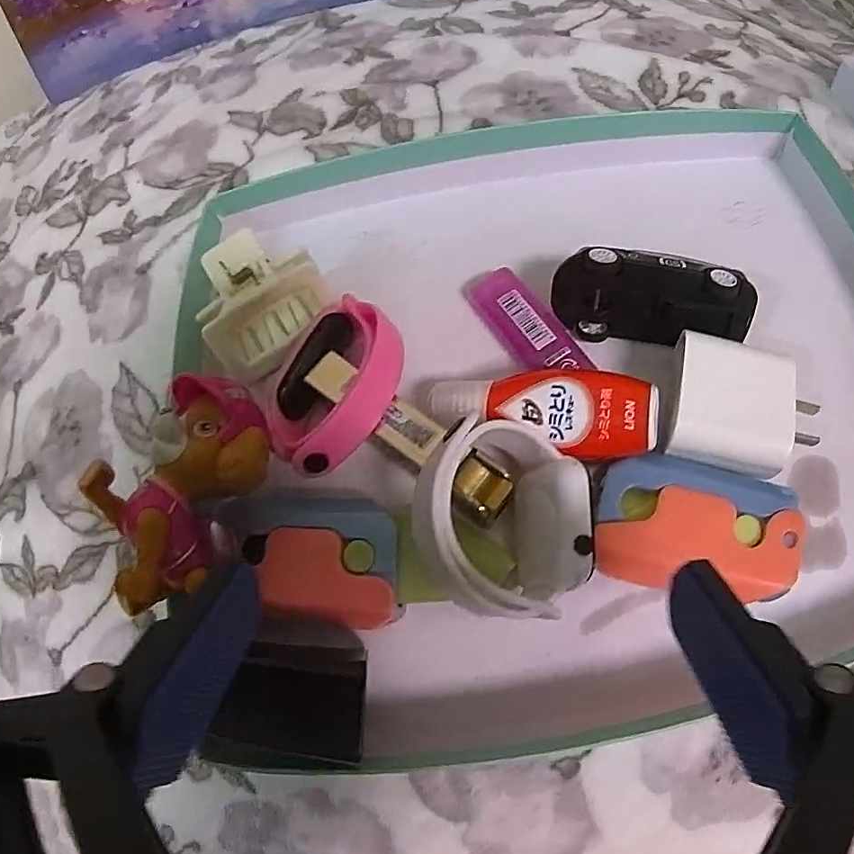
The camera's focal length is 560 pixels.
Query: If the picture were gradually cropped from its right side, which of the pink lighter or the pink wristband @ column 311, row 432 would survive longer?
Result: the pink wristband
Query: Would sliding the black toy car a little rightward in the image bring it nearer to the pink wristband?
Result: no
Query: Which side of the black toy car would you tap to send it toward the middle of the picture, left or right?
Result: right
